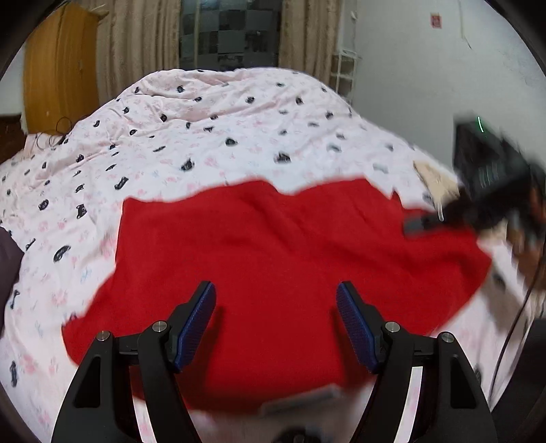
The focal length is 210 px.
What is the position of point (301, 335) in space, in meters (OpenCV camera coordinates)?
(0.018, 0.067, 0.122)

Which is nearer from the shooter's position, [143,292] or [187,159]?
[143,292]

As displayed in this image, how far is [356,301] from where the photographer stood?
8.8 cm

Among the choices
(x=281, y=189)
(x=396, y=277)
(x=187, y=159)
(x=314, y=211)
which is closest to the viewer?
(x=396, y=277)

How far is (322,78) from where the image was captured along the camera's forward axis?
1549mm

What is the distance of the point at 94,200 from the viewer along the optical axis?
0.837ft

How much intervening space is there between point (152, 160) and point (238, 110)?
1.207 ft

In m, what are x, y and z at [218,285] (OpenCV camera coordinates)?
(-0.041, 0.041, 0.150)

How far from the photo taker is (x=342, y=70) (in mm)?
1457

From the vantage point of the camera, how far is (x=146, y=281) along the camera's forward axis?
0.142 m

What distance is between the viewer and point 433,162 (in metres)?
0.426

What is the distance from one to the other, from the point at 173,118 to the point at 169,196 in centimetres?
47.6

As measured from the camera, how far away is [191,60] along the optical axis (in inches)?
51.19

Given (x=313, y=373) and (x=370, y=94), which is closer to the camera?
(x=313, y=373)

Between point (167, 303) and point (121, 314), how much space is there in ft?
0.132

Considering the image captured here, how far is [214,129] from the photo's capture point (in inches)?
17.84

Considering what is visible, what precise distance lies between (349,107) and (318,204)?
31.31 inches
